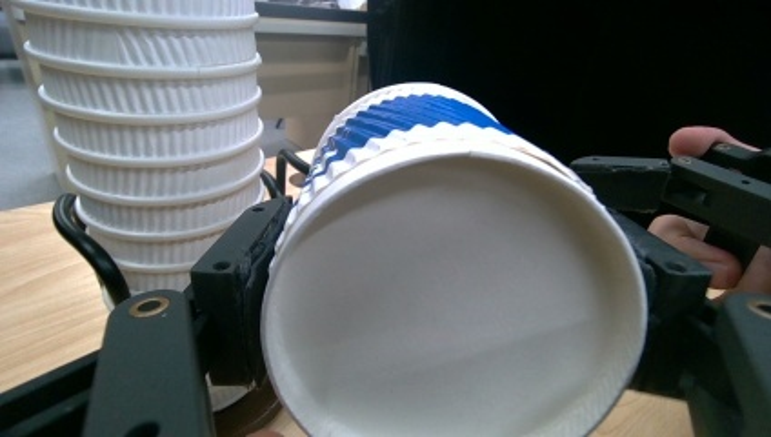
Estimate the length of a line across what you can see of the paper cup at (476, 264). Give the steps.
Real span ≈ 6.3 cm
Opposite edges: (273, 264), (637, 264)
Span in the image = 637 - 273 = 364 px
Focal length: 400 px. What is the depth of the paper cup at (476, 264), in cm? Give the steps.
Distance from the camera = focal length × real span / span in the image = 400 × 6.3 / 364 = 6.9 cm
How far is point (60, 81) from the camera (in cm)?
13.1
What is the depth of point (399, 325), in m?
0.074
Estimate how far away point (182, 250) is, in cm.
16.1
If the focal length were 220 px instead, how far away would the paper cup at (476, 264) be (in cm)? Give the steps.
Distance from the camera = focal length × real span / span in the image = 220 × 6.3 / 364 = 3.8 cm
